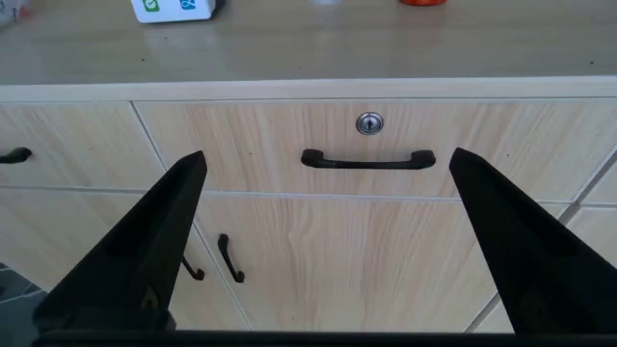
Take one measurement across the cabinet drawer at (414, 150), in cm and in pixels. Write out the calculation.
Real size ≈ 34.1 cm
Opposite edges: (160, 150), (609, 150)
Apparent size = 609 - 160 = 449 px
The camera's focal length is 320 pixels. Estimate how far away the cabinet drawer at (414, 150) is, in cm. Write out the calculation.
Distance from the camera = focal length * real size / apparent size = 320 * 34.1 / 449 = 24.3 cm
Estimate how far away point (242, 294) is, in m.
0.450
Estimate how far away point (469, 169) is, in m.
0.110
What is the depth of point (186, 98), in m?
0.225
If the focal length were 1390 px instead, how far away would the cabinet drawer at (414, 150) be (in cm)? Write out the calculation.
Distance from the camera = focal length * real size / apparent size = 1390 * 34.1 / 449 = 105.6 cm
